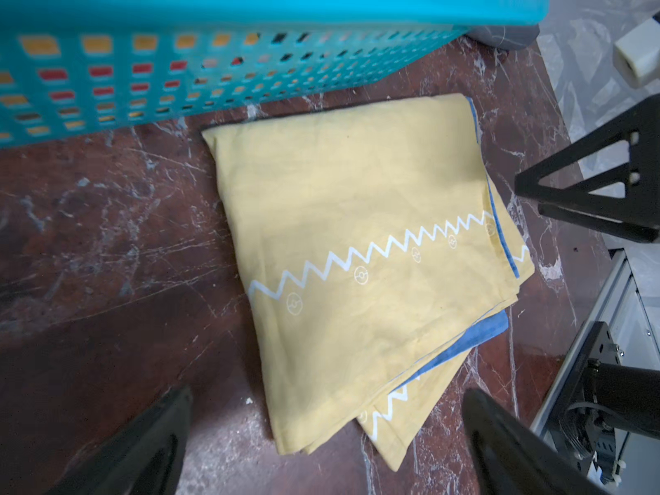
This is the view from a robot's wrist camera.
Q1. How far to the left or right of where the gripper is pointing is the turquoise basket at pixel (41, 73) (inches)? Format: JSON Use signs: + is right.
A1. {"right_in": -2.8}

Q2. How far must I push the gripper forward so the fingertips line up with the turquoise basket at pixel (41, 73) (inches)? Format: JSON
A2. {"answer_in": 0.7}

